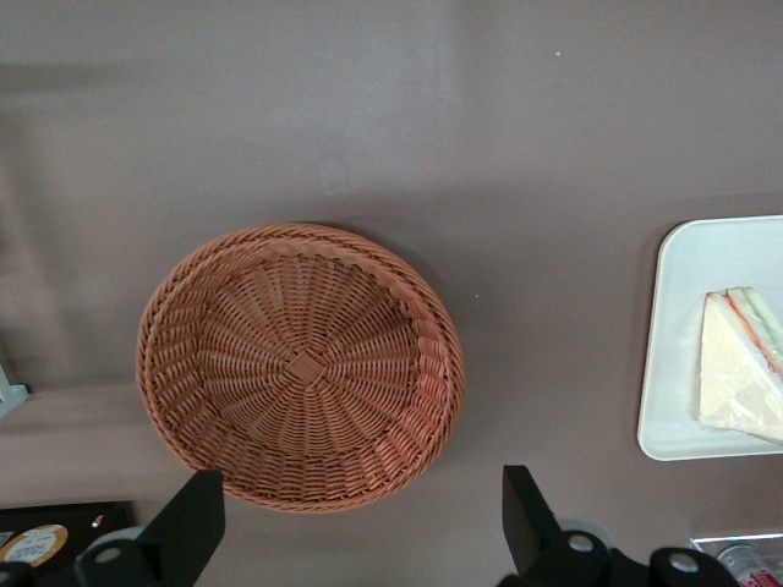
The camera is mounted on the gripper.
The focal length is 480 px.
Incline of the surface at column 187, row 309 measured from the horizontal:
59 deg
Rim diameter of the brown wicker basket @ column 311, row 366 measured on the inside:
27.6 cm
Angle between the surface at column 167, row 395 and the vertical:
31 deg
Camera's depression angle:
72 deg
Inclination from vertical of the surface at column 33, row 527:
2 deg
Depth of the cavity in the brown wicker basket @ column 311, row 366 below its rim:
4.9 cm
